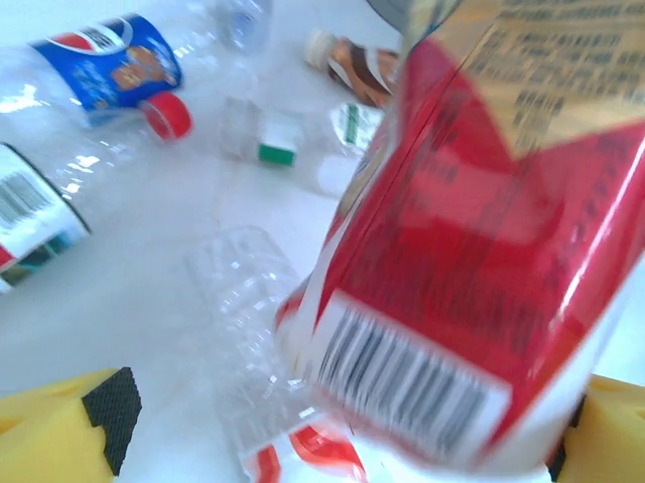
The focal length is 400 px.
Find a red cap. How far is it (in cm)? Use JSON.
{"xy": [166, 113], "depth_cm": 25.9}
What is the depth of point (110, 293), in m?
0.240
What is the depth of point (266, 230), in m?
0.289
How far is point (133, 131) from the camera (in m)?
0.300
